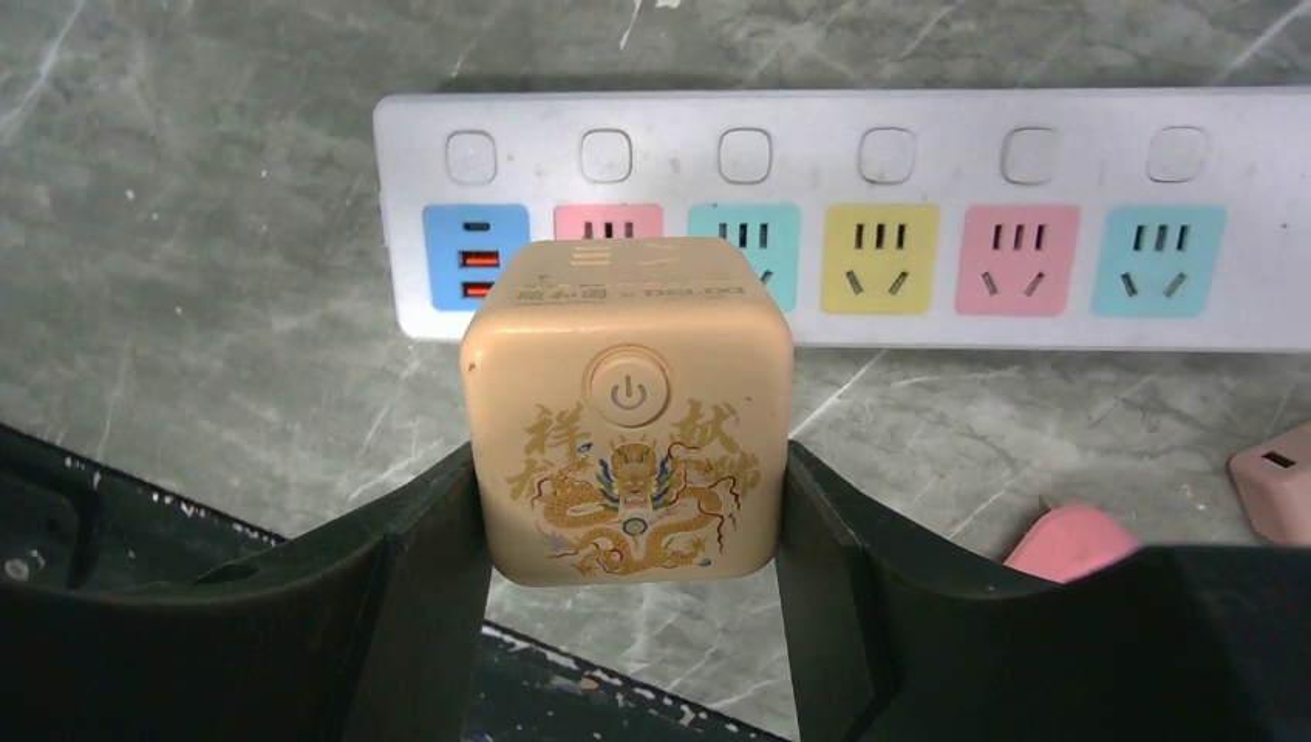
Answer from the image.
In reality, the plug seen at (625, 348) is 2.1 inches wide.
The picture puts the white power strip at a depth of 8.0 inches.
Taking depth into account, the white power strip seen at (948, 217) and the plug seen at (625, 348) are 5.4 inches apart.
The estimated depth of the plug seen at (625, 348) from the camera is 4.3 inches.
